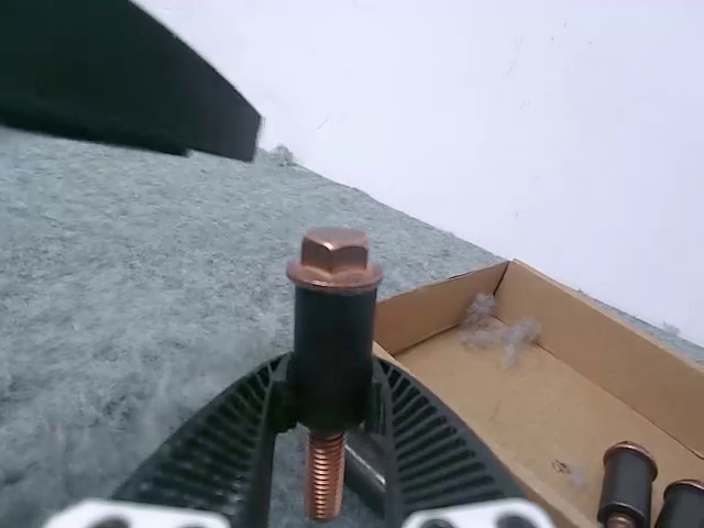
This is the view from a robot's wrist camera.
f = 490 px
- The spot at pixel (422,235) is it farther from camera than the spot at pixel (116,235)?
- yep
- How far from the camera would you say the spot at pixel (581,131) is, in mm? Reply in plain English.
- About 387 millimetres.
- So how far away from us is the spot at pixel (689,453) in this picture, in mm? Reply in plain English.
- About 256 millimetres.
- Guess how far the spot at pixel (673,305) is from the lens. (in mm) Reply in plain English.
- It's roughly 389 millimetres from the lens.
- Is distance camera to the spot at pixel (286,406) smaller than 50 millimetres?
- nope
